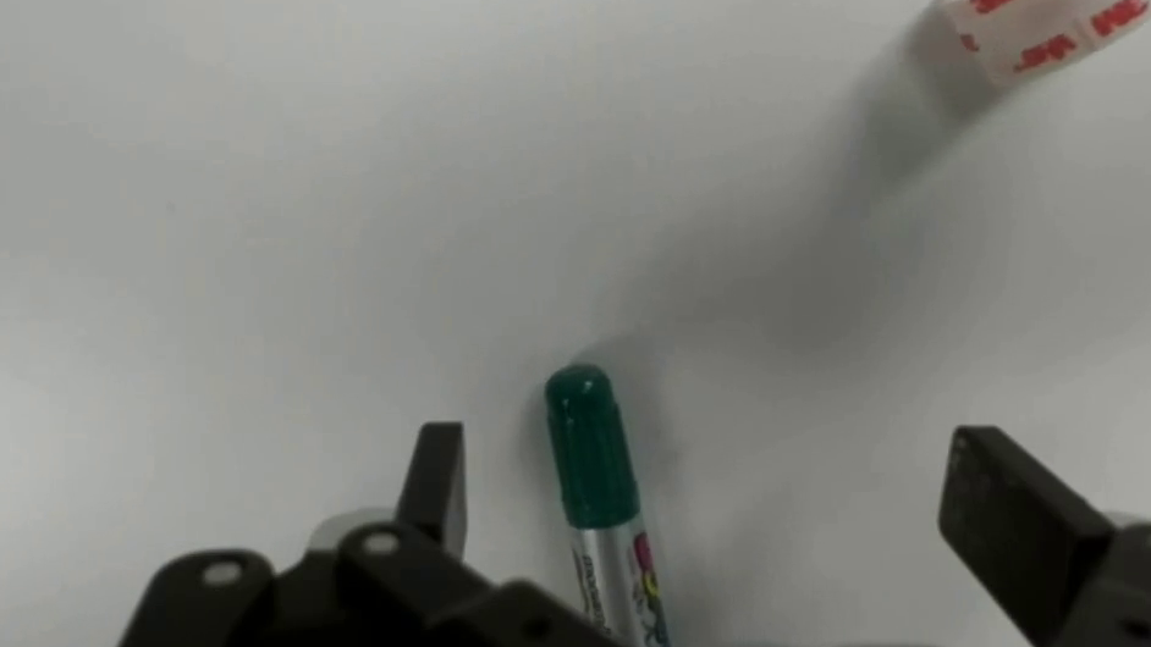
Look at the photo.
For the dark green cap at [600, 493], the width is 16 millimeters.
